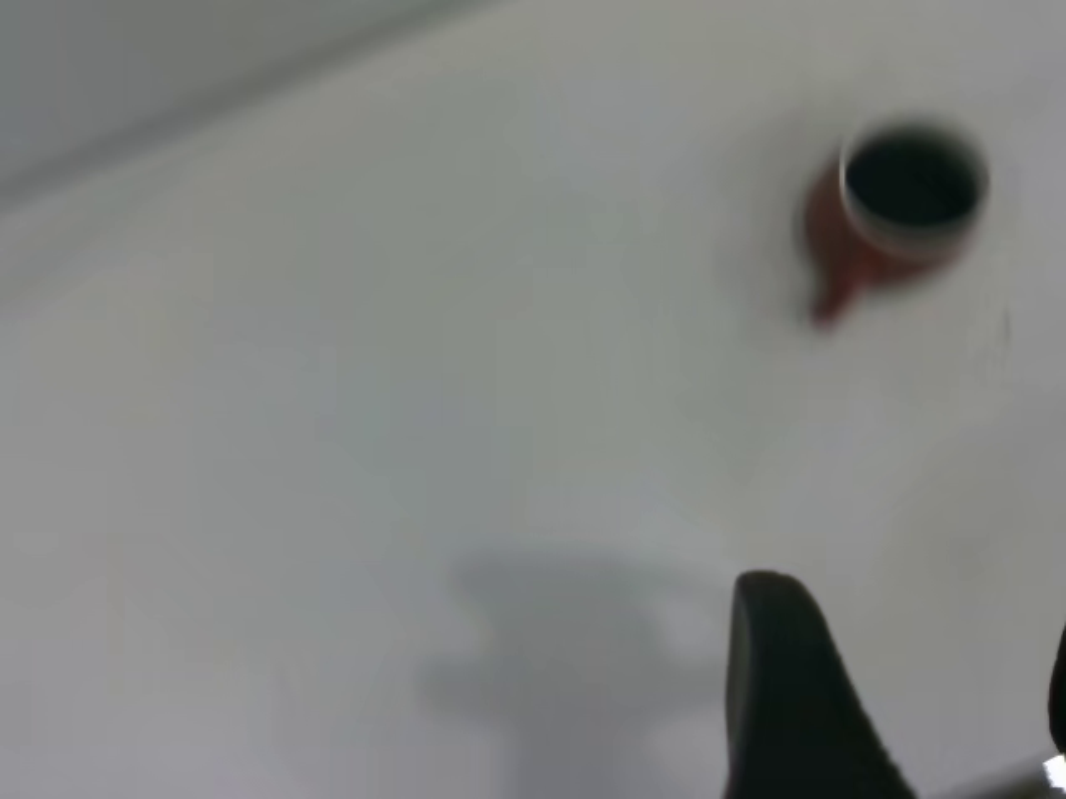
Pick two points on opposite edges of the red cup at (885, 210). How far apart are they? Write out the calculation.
Actual size ≈ 8.2 cm
Edge pixels: (849, 140), (918, 275)
Size in pixels = sqrt((918 - 849)^2 + (275 - 140)^2) = 152 px
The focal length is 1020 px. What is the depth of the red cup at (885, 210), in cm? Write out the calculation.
Distance from the camera = focal length * actual size / size in pixels = 1020 * 8.2 / 152 = 55.0 cm
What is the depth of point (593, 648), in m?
0.60
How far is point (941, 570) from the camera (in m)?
0.59
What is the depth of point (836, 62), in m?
0.64
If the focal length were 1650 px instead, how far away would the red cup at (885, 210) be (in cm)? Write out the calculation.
Distance from the camera = focal length * actual size / size in pixels = 1650 * 8.2 / 152 = 89.0 cm
